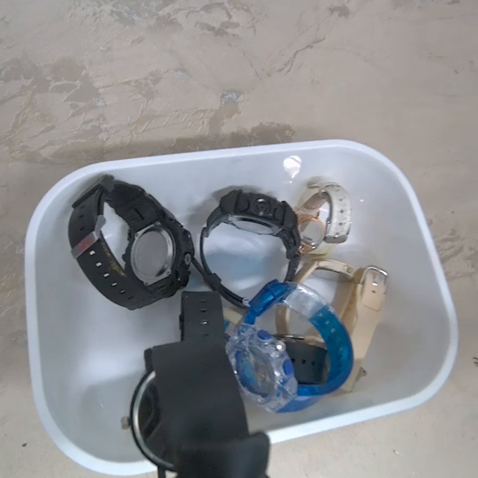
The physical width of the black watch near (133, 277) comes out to 7.4cm.
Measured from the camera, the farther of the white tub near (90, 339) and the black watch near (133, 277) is the white tub.
